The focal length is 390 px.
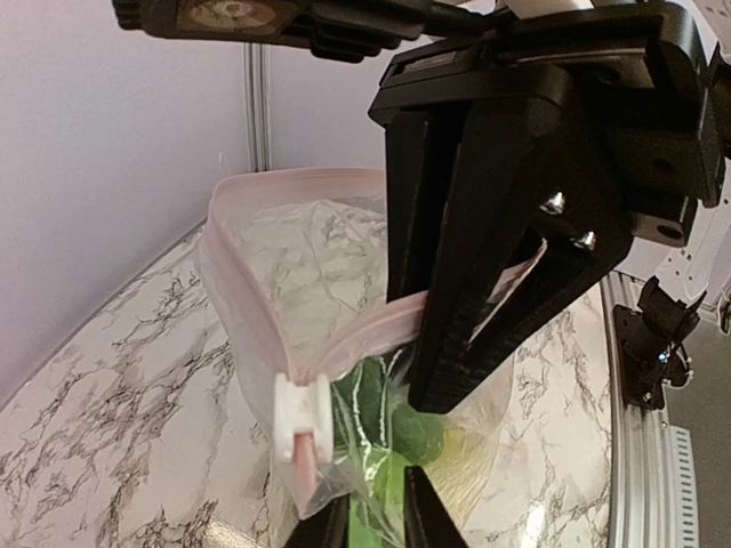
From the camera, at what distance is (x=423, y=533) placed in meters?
0.06

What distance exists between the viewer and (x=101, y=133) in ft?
1.35

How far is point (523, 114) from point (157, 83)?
602mm

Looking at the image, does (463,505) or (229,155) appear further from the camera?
(229,155)

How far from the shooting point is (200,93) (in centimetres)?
56.3

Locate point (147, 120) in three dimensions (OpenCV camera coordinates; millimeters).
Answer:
(-342, -245, 484)

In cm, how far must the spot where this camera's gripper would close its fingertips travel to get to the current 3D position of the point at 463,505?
28.0

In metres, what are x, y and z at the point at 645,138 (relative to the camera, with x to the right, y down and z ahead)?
(0.060, -0.031, 0.066)

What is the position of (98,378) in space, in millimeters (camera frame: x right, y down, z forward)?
(-340, 120, 386)

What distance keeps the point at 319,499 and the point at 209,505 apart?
31.7 centimetres

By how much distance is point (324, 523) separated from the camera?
0.217 ft

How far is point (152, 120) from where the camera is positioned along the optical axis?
0.49 m

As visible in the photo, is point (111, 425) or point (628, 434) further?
point (628, 434)

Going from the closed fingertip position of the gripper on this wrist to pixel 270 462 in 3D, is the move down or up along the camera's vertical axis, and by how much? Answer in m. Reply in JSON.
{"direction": "down", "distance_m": 0.126}

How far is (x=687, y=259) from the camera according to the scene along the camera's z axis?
332 mm

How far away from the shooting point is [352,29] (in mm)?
59

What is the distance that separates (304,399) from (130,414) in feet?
1.32

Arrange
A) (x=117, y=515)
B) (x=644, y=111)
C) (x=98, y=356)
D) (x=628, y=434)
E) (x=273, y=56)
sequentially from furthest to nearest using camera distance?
(x=273, y=56) > (x=98, y=356) > (x=628, y=434) > (x=117, y=515) > (x=644, y=111)

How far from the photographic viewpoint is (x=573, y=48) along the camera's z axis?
0.06 metres

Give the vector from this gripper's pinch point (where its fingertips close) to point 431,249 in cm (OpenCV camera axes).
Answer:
(1.5, -6.2, 0.9)

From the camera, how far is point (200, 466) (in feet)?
1.08

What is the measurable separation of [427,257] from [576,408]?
0.42m

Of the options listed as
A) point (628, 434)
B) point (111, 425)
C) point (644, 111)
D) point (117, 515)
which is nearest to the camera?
point (644, 111)

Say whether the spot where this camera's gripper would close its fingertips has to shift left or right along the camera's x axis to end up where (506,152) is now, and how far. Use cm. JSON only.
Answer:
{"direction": "right", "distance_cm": 2.6}

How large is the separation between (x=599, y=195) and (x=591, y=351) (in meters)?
0.49

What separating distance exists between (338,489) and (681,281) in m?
0.46

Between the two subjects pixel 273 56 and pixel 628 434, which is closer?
pixel 628 434
